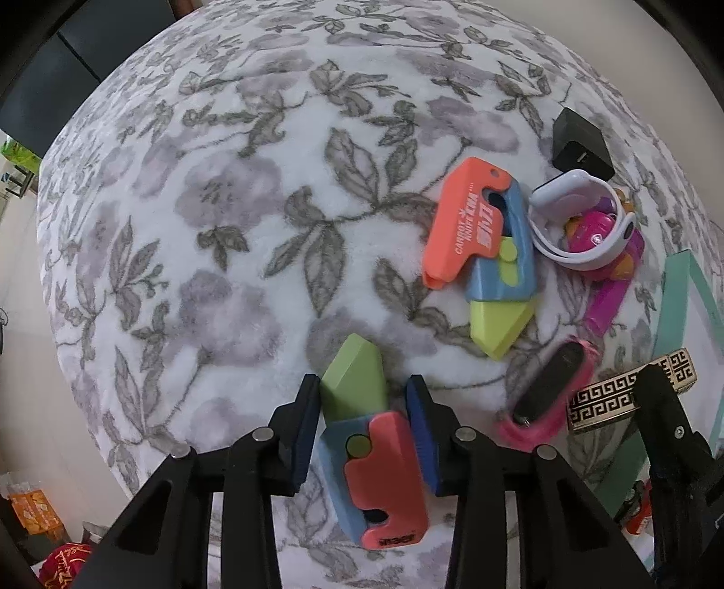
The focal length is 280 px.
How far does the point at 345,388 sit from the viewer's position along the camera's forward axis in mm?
111

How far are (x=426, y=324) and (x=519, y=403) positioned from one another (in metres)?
0.061

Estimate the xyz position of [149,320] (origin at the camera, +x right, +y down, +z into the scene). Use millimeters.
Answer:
(-128, 5, 132)

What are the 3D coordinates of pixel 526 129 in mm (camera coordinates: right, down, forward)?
(120, -131, 142)

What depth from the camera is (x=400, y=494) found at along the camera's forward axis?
0.088m

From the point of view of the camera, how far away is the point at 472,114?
0.471ft

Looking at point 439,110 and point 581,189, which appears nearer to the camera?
point 581,189

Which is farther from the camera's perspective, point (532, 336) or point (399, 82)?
point (399, 82)

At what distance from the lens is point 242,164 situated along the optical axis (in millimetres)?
142

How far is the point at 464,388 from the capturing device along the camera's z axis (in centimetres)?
12.4

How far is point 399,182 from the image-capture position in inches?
5.41

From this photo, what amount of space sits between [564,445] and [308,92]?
283 millimetres

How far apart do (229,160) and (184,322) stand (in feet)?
0.338

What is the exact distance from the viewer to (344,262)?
0.436 ft

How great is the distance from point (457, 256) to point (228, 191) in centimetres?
13.1

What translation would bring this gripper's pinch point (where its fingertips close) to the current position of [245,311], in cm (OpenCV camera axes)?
(-5.7, -3.5, 0.0)

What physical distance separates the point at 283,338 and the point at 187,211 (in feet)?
0.338

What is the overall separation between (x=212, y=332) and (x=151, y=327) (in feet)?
0.158

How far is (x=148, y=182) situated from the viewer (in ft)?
0.477

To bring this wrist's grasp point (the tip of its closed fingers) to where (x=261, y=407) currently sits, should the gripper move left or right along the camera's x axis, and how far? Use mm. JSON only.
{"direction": "left", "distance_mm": 49}

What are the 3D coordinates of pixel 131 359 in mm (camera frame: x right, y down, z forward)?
(-145, 30, 130)

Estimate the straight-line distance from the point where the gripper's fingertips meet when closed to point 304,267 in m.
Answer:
0.062

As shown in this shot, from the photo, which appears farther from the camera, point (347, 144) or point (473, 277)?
point (347, 144)

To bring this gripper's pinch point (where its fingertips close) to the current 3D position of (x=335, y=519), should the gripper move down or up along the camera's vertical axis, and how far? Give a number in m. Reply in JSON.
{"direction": "down", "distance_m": 0.075}

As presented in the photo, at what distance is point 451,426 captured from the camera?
82 mm
